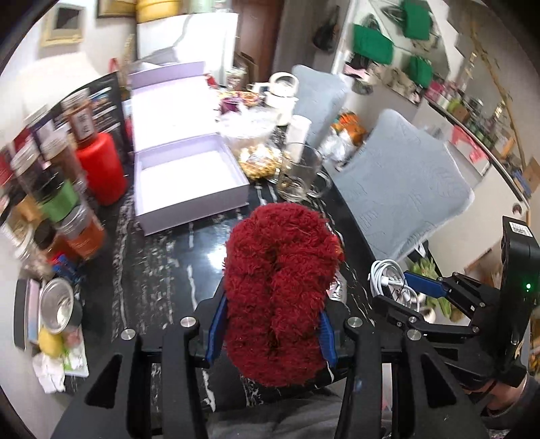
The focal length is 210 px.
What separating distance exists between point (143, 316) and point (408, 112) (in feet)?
7.815

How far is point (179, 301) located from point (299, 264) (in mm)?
279

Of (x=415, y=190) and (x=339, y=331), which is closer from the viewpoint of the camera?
(x=339, y=331)

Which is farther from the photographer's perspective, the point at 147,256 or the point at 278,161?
the point at 278,161

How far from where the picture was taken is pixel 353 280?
362 millimetres

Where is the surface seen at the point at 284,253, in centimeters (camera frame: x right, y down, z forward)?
(0.7, 1.1, 9.2)

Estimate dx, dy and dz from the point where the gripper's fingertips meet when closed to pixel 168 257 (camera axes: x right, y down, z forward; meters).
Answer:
(-0.178, 0.017, 0.207)

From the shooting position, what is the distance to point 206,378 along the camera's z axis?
0.232 m

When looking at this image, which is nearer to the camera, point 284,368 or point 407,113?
point 284,368

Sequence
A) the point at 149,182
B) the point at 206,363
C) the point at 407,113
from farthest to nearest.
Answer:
the point at 407,113
the point at 149,182
the point at 206,363

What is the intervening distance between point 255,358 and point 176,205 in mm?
316

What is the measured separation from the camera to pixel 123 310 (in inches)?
10.38

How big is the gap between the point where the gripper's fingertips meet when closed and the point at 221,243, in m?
0.255

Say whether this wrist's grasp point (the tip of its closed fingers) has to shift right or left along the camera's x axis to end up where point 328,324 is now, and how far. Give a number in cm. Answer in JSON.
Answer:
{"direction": "right", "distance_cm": 2.5}

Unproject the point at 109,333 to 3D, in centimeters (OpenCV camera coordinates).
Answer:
(-26.3, 17.3, 23.3)

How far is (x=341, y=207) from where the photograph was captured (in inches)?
18.65

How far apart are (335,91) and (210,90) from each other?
45.5 cm

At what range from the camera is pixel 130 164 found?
1.530 feet

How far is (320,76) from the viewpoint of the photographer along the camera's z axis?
73.0 cm

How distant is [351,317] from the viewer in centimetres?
7.7

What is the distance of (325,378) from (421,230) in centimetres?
46.7

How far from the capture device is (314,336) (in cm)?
8.8

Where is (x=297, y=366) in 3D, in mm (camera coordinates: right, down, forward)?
(14, 69, 86)

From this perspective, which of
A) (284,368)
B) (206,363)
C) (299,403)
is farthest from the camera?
(299,403)

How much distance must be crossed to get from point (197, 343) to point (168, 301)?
10.71 inches

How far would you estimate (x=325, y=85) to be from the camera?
0.699 meters

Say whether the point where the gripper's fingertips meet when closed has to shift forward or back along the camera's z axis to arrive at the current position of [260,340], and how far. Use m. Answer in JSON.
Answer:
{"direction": "back", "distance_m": 0.041}
